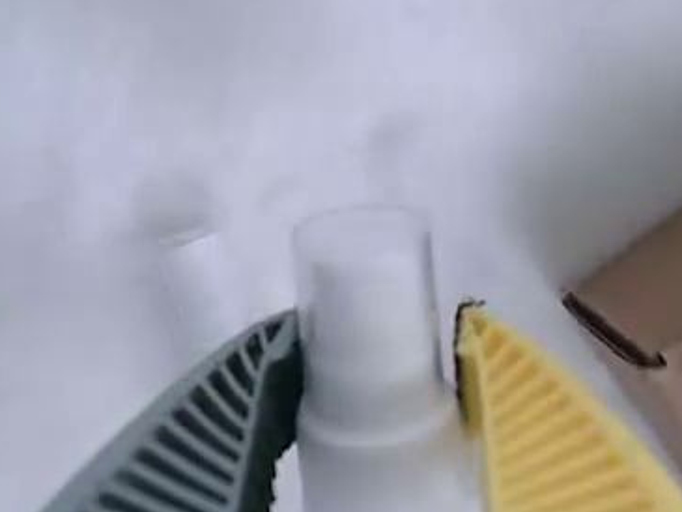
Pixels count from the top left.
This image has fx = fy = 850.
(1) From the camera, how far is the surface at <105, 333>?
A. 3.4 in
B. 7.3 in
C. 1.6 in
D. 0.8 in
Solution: B
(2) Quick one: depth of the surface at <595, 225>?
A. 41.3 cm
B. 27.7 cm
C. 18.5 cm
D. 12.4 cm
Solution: C
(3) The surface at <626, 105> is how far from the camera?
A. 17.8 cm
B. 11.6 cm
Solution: A
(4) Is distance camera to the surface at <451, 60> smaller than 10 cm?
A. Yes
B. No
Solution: B
